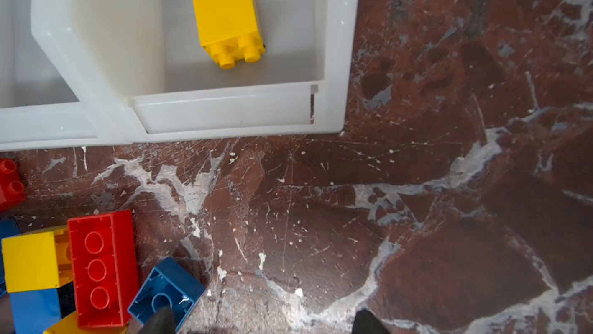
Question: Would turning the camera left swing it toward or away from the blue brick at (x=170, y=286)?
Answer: toward

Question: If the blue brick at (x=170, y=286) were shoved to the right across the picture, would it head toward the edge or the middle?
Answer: the middle

